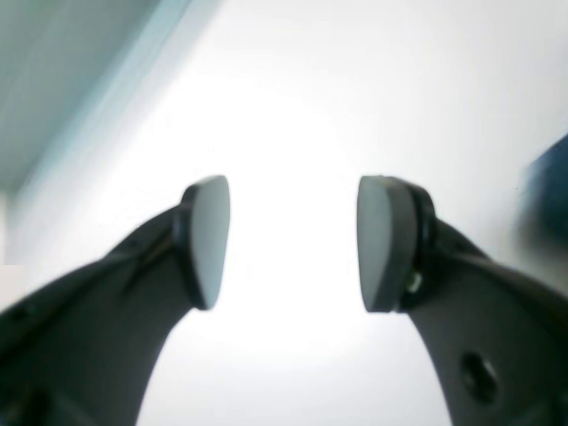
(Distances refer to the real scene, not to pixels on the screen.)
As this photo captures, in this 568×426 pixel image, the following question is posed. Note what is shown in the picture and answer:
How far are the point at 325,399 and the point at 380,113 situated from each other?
0.791 ft

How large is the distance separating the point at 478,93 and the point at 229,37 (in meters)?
0.291

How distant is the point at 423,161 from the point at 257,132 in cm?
17.2

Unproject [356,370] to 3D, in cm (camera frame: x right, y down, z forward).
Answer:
(5.6, 12.1, 24.4)

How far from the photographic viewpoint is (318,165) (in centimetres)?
29.8

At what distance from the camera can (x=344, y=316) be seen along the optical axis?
10.11 inches

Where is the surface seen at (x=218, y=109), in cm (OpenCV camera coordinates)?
(-7.5, -12.0, 37.9)

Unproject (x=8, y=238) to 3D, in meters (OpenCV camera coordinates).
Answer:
(-0.446, 0.042, 0.534)

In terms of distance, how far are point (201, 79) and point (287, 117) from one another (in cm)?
14.7

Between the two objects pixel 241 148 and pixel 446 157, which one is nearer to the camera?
pixel 446 157

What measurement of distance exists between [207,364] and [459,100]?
323 millimetres

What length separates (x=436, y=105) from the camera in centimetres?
25.8

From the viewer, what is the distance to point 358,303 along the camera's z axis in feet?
0.836

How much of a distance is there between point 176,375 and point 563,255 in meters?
0.345

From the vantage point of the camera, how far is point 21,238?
0.517m

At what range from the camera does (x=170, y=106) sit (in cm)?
42.2

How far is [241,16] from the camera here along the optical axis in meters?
0.393

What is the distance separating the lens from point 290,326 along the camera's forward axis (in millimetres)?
277

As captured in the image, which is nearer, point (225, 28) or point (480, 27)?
point (480, 27)

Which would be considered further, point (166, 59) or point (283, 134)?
point (166, 59)

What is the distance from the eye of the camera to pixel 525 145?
222 millimetres
